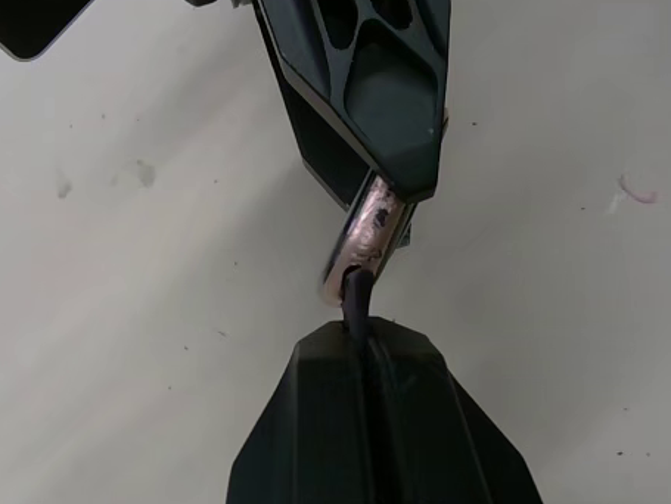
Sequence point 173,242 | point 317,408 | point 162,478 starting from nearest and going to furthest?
1. point 317,408
2. point 162,478
3. point 173,242

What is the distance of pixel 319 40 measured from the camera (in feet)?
0.295

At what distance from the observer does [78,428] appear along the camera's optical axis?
221mm

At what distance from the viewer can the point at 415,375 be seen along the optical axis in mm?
75

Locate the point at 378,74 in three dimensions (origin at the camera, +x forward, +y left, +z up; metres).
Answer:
(0.093, -0.007, 0.028)

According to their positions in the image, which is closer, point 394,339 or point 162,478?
point 394,339

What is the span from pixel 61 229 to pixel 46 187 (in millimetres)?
32

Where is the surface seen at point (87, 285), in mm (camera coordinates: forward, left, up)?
(248, 109, -15)

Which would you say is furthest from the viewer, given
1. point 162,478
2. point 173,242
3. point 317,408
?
point 173,242

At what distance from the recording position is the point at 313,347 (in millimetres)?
83

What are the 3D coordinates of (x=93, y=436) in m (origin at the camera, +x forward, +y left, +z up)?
(0.216, 0.094, -0.072)

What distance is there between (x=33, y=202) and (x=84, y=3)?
0.165m

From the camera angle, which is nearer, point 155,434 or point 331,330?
point 331,330

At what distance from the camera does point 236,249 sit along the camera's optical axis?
8.70 inches

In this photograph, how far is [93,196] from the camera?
268mm

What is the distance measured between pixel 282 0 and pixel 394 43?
19 millimetres

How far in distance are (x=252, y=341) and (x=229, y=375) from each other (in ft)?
0.048

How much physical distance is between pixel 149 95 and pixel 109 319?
11.1cm

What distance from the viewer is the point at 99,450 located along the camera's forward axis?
0.213m

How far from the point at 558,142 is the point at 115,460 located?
189mm

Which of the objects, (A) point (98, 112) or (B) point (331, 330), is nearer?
(B) point (331, 330)

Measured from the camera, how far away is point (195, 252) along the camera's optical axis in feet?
0.751

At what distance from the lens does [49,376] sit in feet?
0.780
